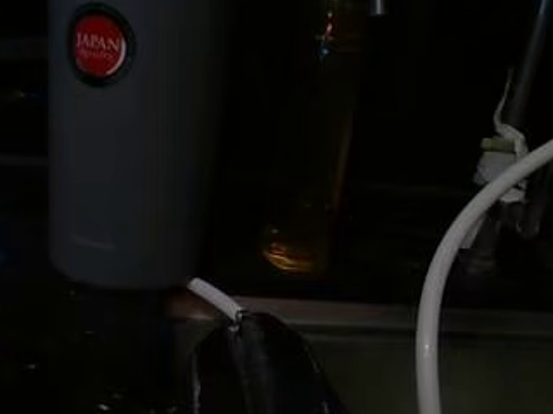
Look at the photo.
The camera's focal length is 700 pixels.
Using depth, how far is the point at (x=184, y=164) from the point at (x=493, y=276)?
Approx. 289 millimeters
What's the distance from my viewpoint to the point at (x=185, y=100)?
Approx. 428 millimeters
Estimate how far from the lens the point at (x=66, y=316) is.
Approx. 417 millimeters
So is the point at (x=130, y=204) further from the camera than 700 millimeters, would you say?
No
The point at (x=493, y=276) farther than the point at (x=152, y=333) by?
Approx. 176 millimeters
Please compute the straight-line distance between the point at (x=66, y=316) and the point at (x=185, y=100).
Approx. 151 millimeters
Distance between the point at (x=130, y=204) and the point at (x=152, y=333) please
Approx. 83 millimeters
